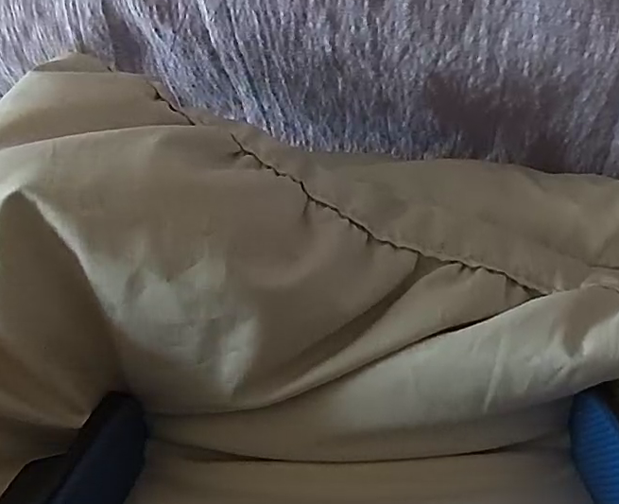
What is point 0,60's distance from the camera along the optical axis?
5.95 inches

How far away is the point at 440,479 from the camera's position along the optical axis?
0.357ft

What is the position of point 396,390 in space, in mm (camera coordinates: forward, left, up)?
(99, -15, -24)

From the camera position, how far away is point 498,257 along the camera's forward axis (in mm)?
101

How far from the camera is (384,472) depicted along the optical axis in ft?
0.363

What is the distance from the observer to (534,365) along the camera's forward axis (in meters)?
0.094

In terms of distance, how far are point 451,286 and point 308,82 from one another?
0.066 metres

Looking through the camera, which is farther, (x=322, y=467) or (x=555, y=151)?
(x=555, y=151)

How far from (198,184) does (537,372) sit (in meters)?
0.066

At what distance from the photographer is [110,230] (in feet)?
0.292

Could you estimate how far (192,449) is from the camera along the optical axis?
115mm

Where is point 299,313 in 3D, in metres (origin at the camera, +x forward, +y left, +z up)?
(0.096, 0.002, -0.010)

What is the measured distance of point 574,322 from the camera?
0.093 m

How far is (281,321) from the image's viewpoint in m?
0.095

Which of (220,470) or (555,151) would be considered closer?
(220,470)

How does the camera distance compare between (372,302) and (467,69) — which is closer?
(372,302)

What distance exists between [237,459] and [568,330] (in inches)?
2.73

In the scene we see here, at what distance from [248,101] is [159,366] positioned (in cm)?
7.6

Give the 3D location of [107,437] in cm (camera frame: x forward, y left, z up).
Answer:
(9.7, 3.7, -3.3)

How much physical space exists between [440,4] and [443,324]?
2.61 inches
